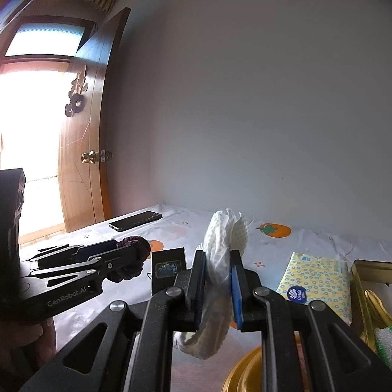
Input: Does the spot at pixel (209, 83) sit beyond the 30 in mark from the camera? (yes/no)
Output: No.
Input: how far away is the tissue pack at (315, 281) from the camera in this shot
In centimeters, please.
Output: 16.4 cm.
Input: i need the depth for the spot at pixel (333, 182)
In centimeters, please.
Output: 39.2 cm.
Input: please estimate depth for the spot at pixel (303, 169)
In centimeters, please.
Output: 43.8 cm.
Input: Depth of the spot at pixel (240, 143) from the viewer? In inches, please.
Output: 20.9 in.
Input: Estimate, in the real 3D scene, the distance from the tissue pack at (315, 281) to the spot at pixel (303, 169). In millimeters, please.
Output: 357 mm.
